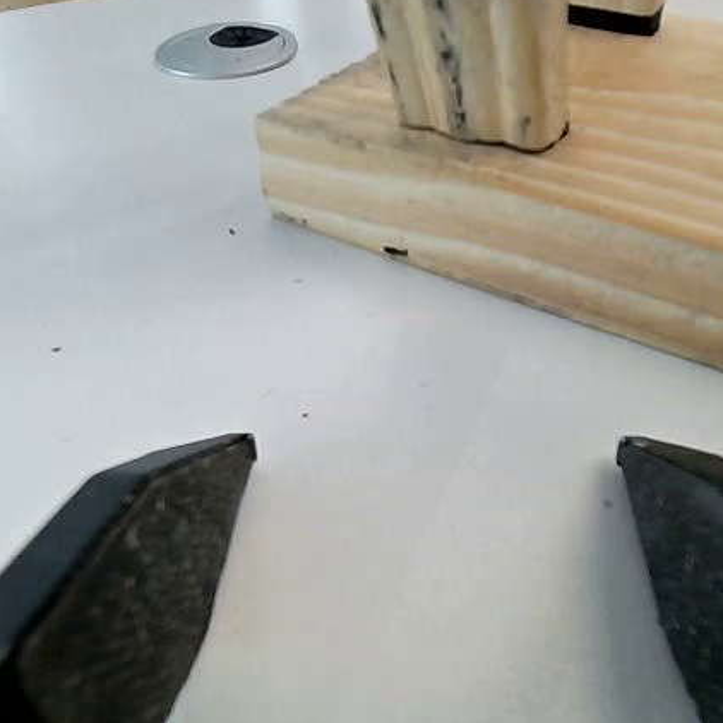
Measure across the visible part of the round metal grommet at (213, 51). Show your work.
True size ≈ 6.5 cm
Endpoints: (155, 51), (295, 51)
Apparent size = 295 - 155 = 140 px
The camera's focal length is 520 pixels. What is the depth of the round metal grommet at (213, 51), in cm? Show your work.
Distance from the camera = focal length × true size / apparent size = 520 × 6.5 / 140 = 24.1 cm
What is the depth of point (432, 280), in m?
0.142
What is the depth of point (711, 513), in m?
0.067
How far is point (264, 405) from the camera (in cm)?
11.4
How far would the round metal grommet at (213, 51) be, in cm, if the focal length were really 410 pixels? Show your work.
Distance from the camera = focal length × true size / apparent size = 410 × 6.5 / 140 = 19.0 cm
